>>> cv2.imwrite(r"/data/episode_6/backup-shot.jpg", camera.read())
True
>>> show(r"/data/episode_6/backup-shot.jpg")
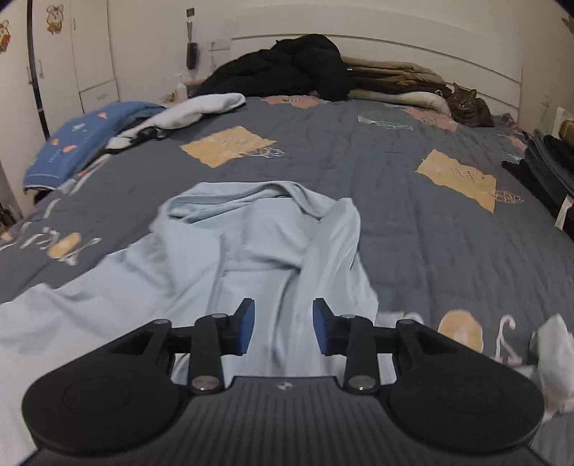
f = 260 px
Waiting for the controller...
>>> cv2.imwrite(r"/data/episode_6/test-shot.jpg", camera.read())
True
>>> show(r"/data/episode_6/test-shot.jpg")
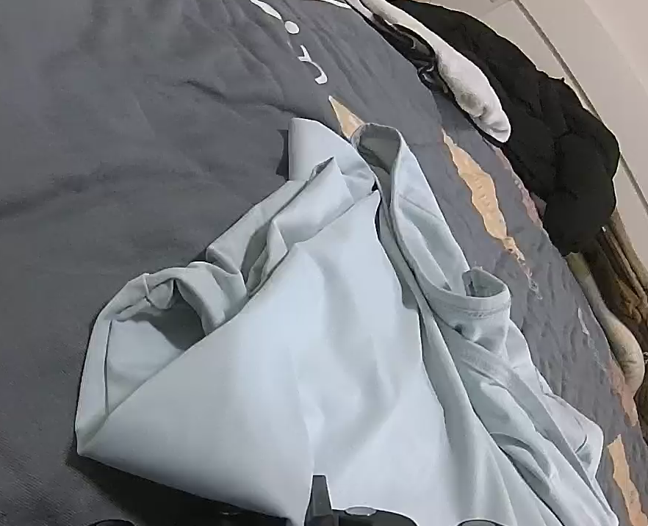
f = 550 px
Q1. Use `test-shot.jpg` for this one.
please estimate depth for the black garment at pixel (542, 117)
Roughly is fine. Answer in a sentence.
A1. From where the picture was taken, the black garment at pixel (542, 117) is about 1297 mm away.

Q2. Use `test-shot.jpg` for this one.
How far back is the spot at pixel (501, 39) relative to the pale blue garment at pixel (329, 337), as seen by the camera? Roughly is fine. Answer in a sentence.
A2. Taking the pale blue garment at pixel (329, 337) as the reference, the spot at pixel (501, 39) is farther away by 1218 mm.

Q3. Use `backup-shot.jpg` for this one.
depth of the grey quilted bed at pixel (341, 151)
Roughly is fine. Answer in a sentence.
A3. The depth of the grey quilted bed at pixel (341, 151) is 541 mm.

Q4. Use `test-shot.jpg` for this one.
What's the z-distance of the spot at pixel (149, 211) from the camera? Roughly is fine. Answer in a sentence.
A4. The distance between the lens and the spot at pixel (149, 211) is 178 mm.

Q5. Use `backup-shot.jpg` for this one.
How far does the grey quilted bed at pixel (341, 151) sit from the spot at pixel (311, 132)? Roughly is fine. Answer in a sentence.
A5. A string stretched from the spot at pixel (311, 132) to the grey quilted bed at pixel (341, 151) would measure 129 mm.

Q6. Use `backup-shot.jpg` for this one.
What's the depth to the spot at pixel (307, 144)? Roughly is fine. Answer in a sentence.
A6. The range from the camera to the spot at pixel (307, 144) is 569 mm.

